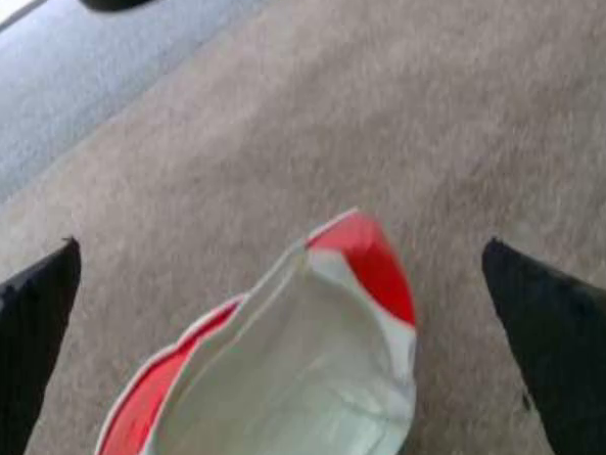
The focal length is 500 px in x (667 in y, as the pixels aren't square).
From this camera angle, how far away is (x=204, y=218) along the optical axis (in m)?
0.392

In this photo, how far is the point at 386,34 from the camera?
50.3 cm

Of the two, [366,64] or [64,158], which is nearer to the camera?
[366,64]

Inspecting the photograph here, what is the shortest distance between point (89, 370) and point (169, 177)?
0.186m

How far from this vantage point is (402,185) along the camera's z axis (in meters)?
0.325

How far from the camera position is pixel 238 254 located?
343 millimetres

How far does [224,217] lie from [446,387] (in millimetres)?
214

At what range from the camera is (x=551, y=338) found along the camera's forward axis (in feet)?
0.343

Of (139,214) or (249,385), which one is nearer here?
(249,385)

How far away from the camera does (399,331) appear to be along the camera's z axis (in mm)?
183

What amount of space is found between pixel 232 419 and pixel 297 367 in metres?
0.028

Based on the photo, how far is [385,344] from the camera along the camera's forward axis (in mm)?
184

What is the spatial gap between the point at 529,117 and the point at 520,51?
7.2 centimetres

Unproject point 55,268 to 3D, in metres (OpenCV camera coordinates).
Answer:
(-0.056, 0.007, 0.106)

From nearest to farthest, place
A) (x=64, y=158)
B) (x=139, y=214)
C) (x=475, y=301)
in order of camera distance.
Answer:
(x=475, y=301), (x=139, y=214), (x=64, y=158)

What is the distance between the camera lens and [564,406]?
0.101m

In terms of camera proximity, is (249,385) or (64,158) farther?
(64,158)

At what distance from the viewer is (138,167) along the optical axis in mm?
507

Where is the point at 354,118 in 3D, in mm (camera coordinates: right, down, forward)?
(39, -66, 412)

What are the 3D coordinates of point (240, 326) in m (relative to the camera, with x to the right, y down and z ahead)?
(-0.022, 0.026, 0.172)

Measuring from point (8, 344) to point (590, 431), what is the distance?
0.352 feet

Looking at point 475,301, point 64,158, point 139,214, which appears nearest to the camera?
point 475,301

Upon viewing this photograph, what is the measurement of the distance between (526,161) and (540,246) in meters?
0.059
